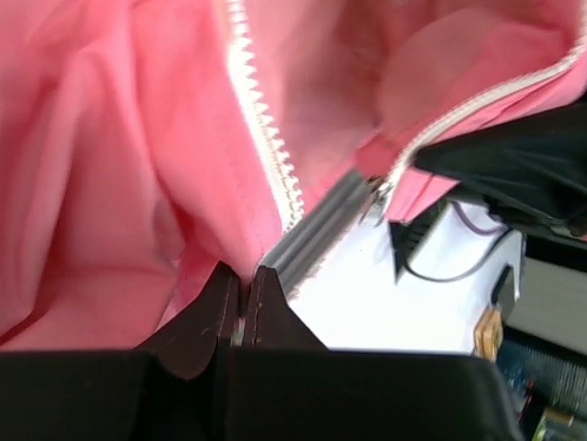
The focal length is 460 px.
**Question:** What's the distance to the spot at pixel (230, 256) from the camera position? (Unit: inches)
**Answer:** 5.2 inches

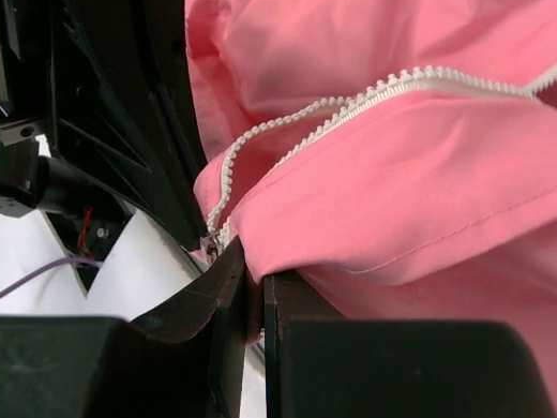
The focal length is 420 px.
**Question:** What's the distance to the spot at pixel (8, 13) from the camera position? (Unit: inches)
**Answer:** 5.8 inches

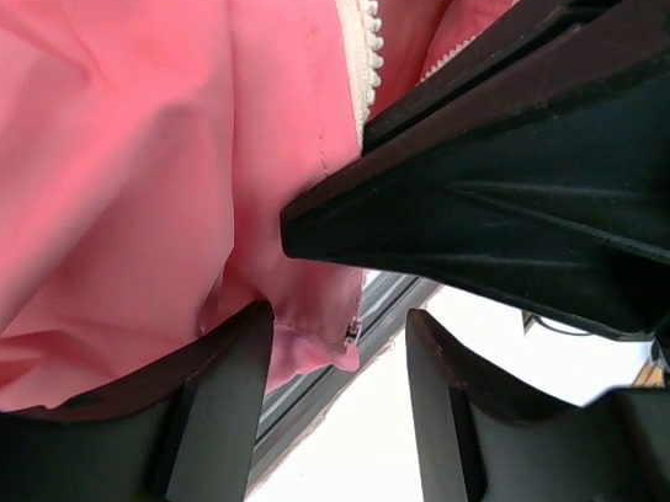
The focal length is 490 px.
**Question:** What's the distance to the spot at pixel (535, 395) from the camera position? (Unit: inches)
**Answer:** 3.1 inches

